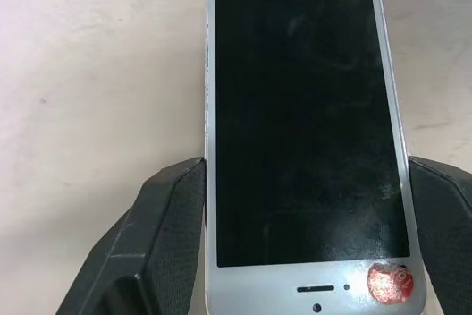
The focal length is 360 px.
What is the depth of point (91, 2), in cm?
15.7
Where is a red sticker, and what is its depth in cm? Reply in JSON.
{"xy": [389, 283], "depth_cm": 9.0}
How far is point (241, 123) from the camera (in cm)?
10.5
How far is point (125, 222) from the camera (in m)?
0.07
